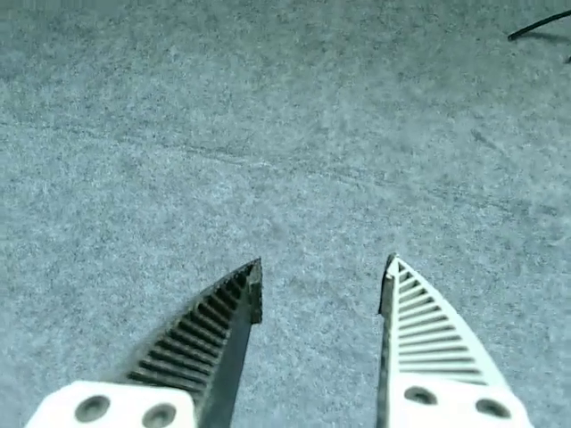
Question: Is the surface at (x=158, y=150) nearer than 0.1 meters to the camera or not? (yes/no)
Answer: No

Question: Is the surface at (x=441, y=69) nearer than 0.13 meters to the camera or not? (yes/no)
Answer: No

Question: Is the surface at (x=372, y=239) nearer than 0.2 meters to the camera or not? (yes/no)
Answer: No

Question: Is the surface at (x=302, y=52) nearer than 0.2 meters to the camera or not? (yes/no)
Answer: No

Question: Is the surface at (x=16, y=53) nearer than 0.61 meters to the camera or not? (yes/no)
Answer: Yes

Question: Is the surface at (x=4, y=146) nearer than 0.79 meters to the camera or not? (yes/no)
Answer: Yes

